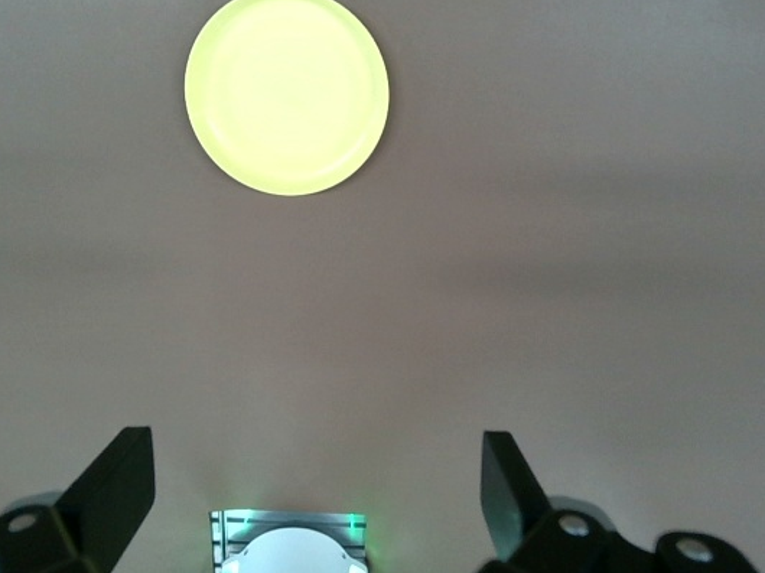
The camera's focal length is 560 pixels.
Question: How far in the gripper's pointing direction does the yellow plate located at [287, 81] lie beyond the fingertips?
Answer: I'd say 373 millimetres.

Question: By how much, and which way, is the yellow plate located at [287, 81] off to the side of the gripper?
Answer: 52 millimetres left, approximately.

